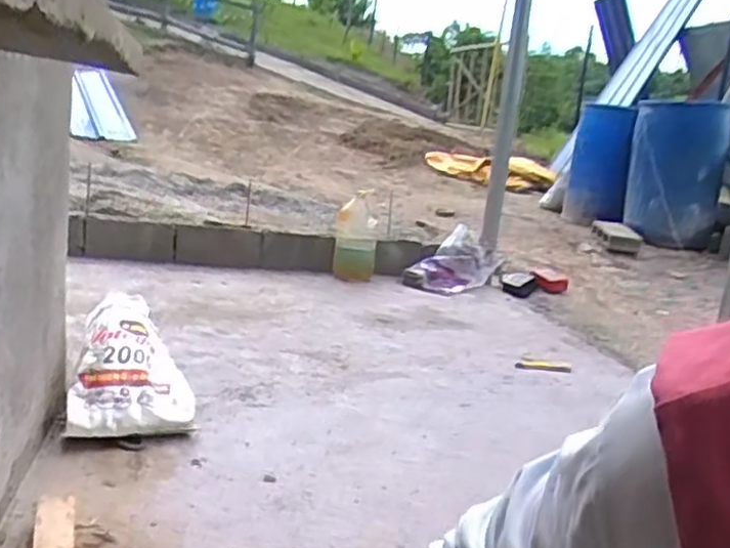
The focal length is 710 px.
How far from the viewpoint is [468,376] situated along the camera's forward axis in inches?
79.41

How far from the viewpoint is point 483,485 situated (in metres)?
1.402

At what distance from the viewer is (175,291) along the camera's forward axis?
2.487 metres

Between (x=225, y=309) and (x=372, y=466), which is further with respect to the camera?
(x=225, y=309)

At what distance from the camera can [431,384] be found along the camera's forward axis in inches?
76.03

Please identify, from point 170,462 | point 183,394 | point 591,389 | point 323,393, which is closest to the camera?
point 170,462

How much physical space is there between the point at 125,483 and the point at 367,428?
0.539m

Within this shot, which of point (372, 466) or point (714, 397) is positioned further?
point (372, 466)

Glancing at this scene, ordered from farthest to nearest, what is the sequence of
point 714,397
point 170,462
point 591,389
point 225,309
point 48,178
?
point 225,309
point 591,389
point 170,462
point 48,178
point 714,397

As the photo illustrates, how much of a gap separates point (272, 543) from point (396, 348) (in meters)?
1.090

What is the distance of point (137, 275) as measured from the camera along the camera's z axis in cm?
255.8

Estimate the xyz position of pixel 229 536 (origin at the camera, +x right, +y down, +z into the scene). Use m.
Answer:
(-0.222, 0.430, 1.151)

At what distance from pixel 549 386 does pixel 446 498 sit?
79.3 cm

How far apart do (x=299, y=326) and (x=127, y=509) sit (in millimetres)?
1134

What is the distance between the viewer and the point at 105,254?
268.3 centimetres

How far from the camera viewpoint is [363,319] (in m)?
2.479

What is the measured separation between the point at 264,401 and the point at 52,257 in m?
0.613

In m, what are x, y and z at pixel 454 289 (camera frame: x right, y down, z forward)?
(0.364, 0.064, 2.915)

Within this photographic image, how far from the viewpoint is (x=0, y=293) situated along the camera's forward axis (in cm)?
102.7

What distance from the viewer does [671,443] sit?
216 millimetres

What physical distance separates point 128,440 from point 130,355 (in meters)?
0.177

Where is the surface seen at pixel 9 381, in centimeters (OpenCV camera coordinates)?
(-56.5, 17.1, 111.3)

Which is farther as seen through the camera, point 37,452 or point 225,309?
point 225,309
